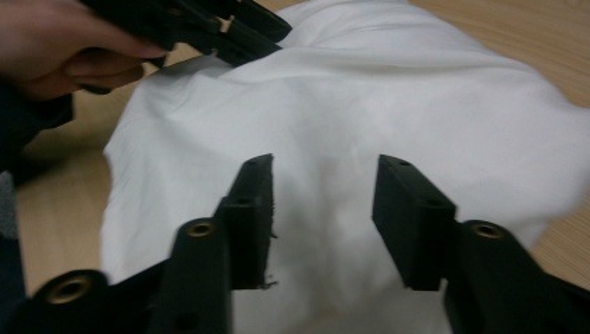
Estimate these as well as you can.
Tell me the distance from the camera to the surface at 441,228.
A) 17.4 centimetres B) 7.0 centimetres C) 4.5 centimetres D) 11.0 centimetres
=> B
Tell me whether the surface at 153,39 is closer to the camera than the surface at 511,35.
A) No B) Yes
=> B
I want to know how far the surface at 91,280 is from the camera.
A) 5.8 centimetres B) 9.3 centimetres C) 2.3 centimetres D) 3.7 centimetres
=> A
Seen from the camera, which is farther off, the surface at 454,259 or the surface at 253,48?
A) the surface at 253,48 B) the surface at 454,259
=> A
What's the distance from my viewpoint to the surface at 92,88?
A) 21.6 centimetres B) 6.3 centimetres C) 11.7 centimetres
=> A
